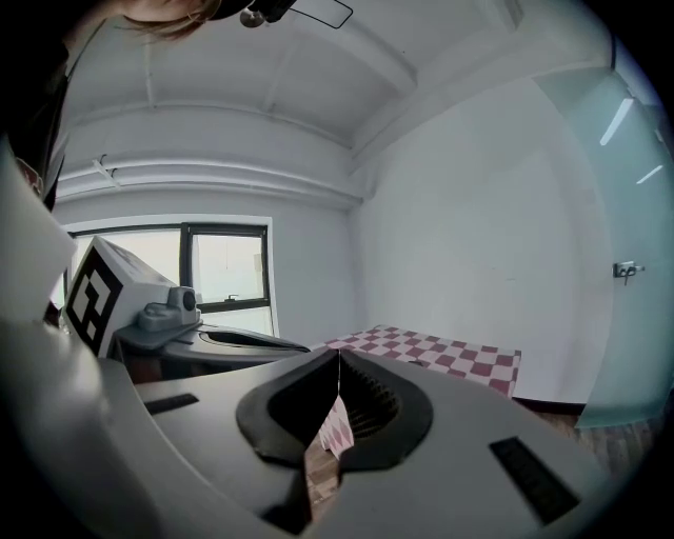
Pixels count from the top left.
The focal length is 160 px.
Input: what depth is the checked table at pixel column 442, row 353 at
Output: 55.3 centimetres
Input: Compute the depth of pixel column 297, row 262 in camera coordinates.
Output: 169.0 centimetres
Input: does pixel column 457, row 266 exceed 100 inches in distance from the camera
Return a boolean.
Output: false
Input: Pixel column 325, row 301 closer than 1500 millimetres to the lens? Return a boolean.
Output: false
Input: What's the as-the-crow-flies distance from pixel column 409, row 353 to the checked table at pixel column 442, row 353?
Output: 14.4 centimetres
